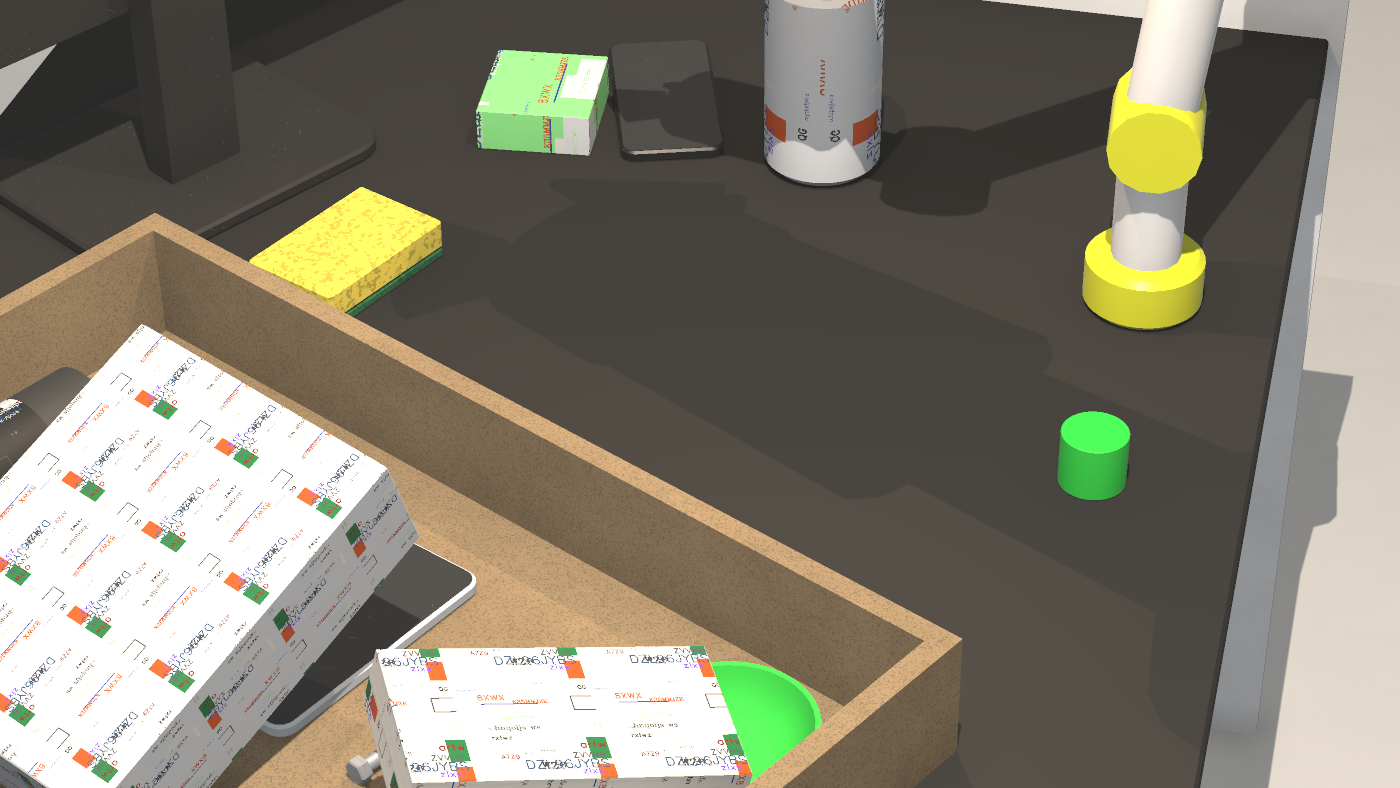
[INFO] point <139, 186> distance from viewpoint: 2.08 metres
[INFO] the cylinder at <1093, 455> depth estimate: 1.81 metres
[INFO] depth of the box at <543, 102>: 2.12 metres
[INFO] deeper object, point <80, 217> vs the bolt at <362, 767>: point <80, 217>
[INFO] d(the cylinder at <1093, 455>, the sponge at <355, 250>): 0.48 metres
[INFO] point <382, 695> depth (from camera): 1.55 metres
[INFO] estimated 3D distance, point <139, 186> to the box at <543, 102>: 0.27 metres
